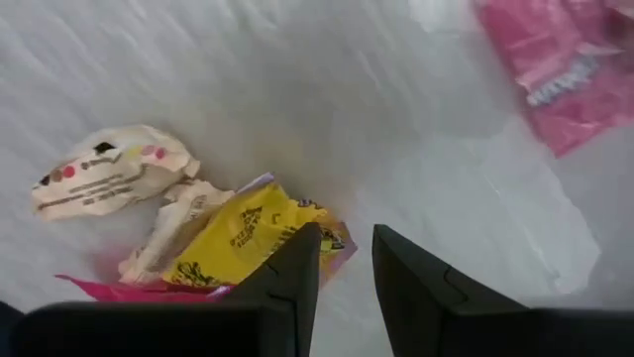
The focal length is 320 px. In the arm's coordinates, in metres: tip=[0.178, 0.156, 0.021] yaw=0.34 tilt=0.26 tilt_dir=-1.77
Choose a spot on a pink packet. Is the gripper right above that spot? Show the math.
Pink packet: at (541, 59)
Going straight down, the gripper lands at: (353, 194)
Error right in the image ≈ 0.054 m
Error up in the image ≈ 0.053 m
Image right, in the arm's axes = (cos(yaw), sin(yaw)) = (cos(0.34), sin(0.34)) = (0.943, 0.333)
Image up, in the arm's axes = (-sin(yaw), cos(yaw)) = (-0.333, 0.943)
Move = error right · image right + error up · image up = 0.054 · (0.943, 0.333) + 0.053 · (-0.333, 0.943) = (0.033, 0.068) m
Goal = tip + move = (0.178, 0.156) + (0.033, 0.068) = (0.211, 0.224) m
Distance to move = √(0.033² + 0.068²) = 0.076 m
Lined up (within 0.02 m)? 0.076 ≥ 0.02, so no
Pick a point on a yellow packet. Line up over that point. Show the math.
Yellow packet: at (243, 238)
Going straight down, the gripper lands at: (353, 194)
Error right in the image ≈ -0.040 m
Error up in the image ≈ -0.009 m
Image right, in the arm's axes = (cos(yaw), sin(yaw)) = (cos(0.34), sin(0.34)) = (0.943, 0.333)
Image up, in the arm's axes = (-sin(yaw), cos(yaw)) = (-0.333, 0.943)
Move = error right · image right + error up · image up = -0.040 · (0.943, 0.333) + (-0.009) · (-0.333, 0.943) = (-0.035, -0.022) m
Goal = tip + move = (0.178, 0.156) + (-0.035, -0.022) = (0.143, 0.134) m
Distance to move = √((-0.035)² + (-0.022)²) = 0.041 m
Lined up already (within 0.02 m)? 0.041 ≥ 0.02, so no
